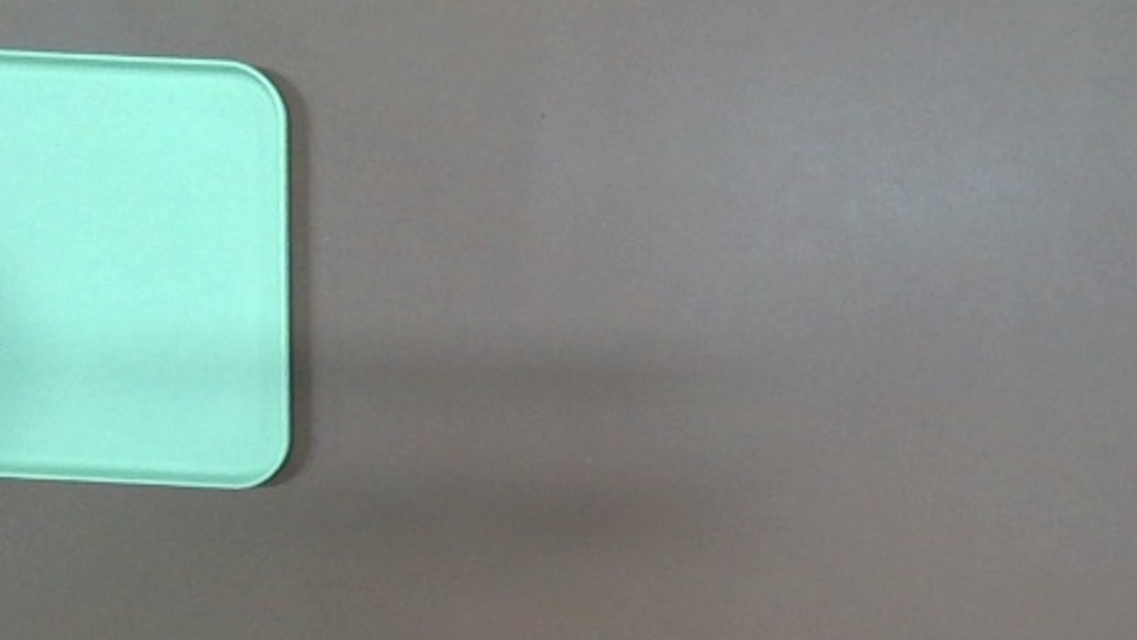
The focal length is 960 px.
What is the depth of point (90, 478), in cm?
61.6
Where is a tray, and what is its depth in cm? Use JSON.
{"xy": [97, 193], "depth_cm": 59.0}
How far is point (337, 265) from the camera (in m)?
0.598
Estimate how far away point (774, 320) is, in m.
0.599
